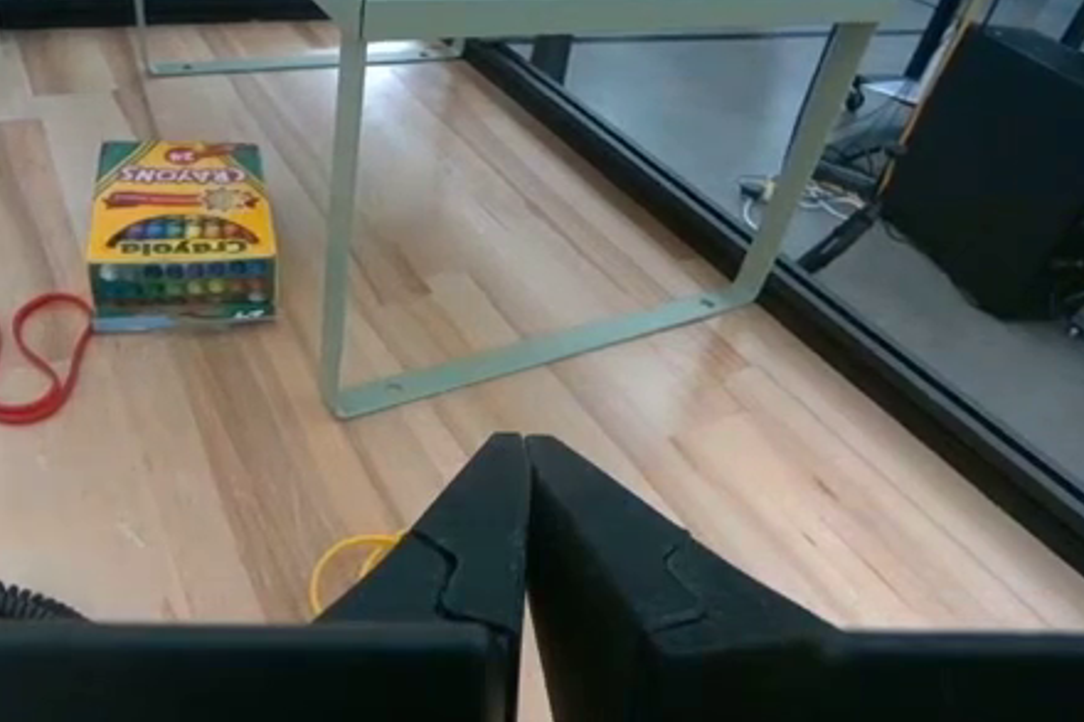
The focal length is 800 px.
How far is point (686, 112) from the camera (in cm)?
281.9
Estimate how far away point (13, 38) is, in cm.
51.1
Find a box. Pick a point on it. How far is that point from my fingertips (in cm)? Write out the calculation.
Where the fingertips would meet: at (538, 467), depth ~ 10.9 cm
Box: at (183, 264), depth ~ 31.6 cm
Forward = object depth - fingertip depth = 31.6 - 10.9 = 20.7 cm
Right of the fingertips ~ -12.0 cm
Down from the fingertips ~ -4.5 cm
Distance = sqrt(forward**2 + right**2 + down**2) = sqrt(20.7**2 + (-12.0)**2 + (-4.5)**2) = 24.3 cm
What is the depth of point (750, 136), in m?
2.73
